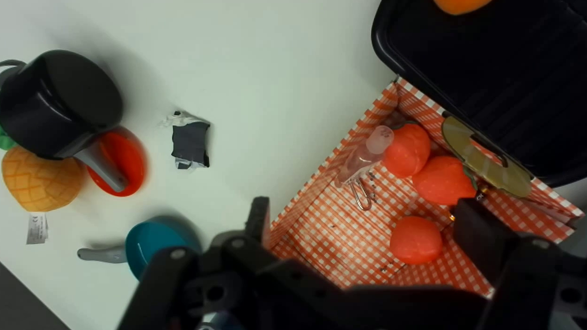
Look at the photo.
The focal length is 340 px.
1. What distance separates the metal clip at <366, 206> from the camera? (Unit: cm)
41.1 centimetres
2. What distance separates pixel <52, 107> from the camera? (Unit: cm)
38.3 centimetres
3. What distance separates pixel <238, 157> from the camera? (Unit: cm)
44.2 centimetres
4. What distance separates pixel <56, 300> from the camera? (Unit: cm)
63.9 centimetres
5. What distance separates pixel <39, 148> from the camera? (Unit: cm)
41.3 centimetres
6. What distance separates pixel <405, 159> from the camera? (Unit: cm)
33.0 centimetres
